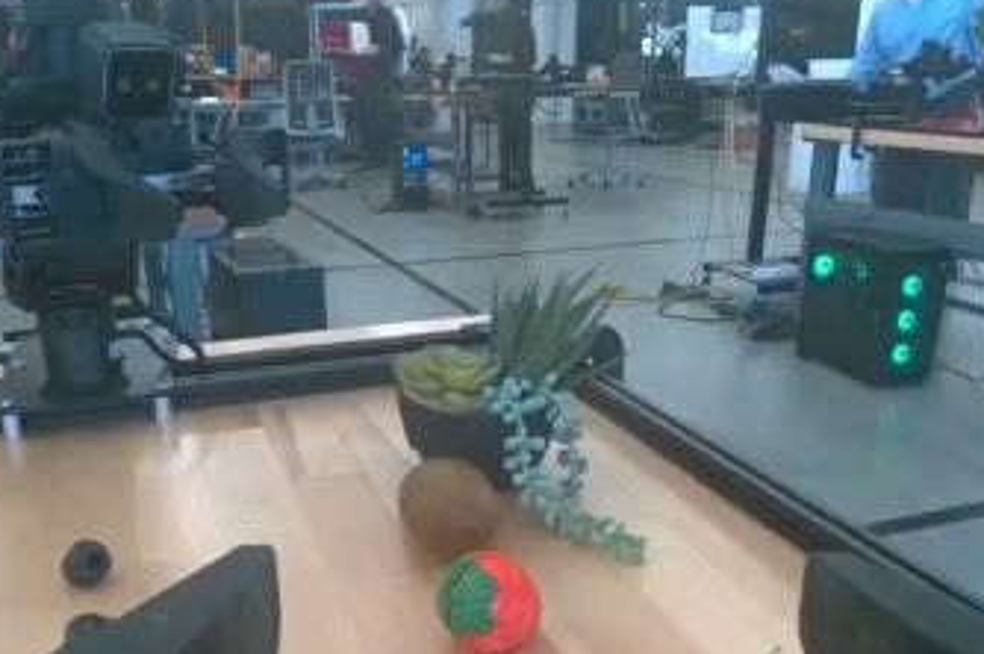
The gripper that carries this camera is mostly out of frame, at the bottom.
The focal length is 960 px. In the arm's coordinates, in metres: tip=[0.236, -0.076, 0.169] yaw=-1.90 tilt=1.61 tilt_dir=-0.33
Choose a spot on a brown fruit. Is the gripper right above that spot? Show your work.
Brown fruit: at (446, 496)
Going straight down, the gripper lands: below the image
Gap right in the image ≈ -0.016 m
Gap up in the image ≈ 0.361 m
Image right, in the arm's axes = (cos(yaw), sin(yaw)) = (cos(-1.90), sin(-1.90)) = (-0.323, -0.946)
Image up, in the arm's axes = (-sin(yaw), cos(yaw)) = (0.946, -0.323)
Move = gap right · image right + gap up · image up = -0.016 · (-0.323, -0.946) + 0.361 · (0.946, -0.323) = (0.347, -0.101) m
New position = tip + move = (0.236, -0.076) + (0.347, -0.101) = (0.583, -0.177) m
Distance to move = √(0.347² + (-0.101)²) = 0.361 m
Lined up (within 0.02 m)? 0.361 ≥ 0.02, so no
